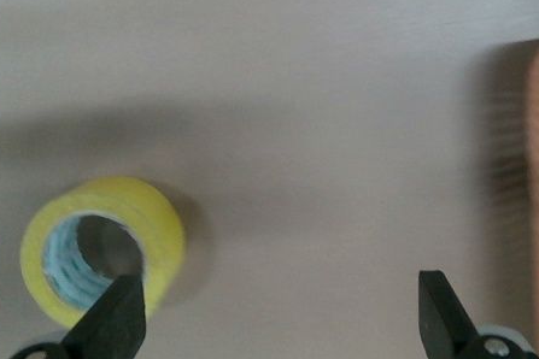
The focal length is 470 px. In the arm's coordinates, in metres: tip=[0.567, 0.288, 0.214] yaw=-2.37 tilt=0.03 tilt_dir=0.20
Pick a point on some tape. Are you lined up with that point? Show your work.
Tape: pixel (62, 281)
Where the gripper would land: (302, 161)
Gap right in the picture ~ -0.168 m
Gap up in the picture ~ -0.072 m
Picture right, in the arm's axes = (cos(yaw), sin(yaw)) = (cos(-2.37), sin(-2.37)) = (-0.717, -0.697)
Picture up, in the arm's axes = (-sin(yaw), cos(yaw)) = (0.697, -0.717)
Move = gap right * picture right + gap up * picture up = -0.168 * (-0.717, -0.697) + (-0.072) * (0.697, -0.717) = (0.070, 0.169) m
Target = tip + move = (0.567, 0.288) + (0.070, 0.169) = (0.637, 0.457) m
Length of the move = sqrt(0.070**2 + 0.169**2) = 0.183 m
Lined up (within 0.02 m)? 0.183 >= 0.02, so no
